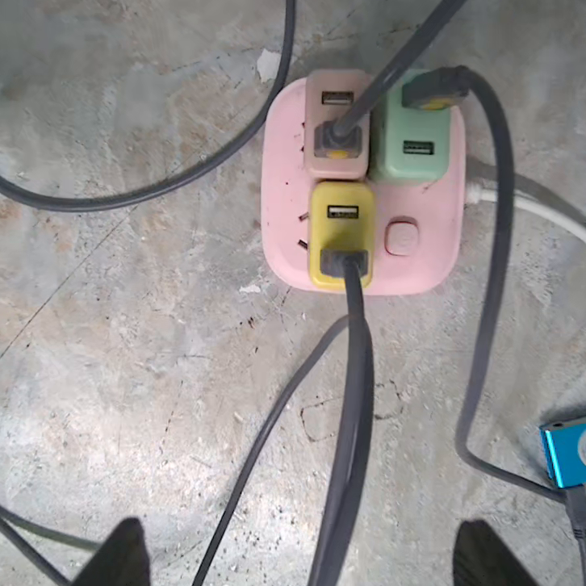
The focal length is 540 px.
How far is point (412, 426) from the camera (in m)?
0.298
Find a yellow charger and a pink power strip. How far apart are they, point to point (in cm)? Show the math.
Yellow charger: pixel (342, 203), depth ≈ 21.7 cm
Pink power strip: pixel (418, 214), depth ≈ 26.2 cm
Difference in the image plane ≈ 4.0 cm
Depth difference = 26.2 - 21.7 = 4.5 cm
Straight-line distance = √(difference in the image plane² + depth difference²) = √(4.0² + 4.5²) = 6.0 cm
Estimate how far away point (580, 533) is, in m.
0.286
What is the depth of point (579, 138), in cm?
29.2
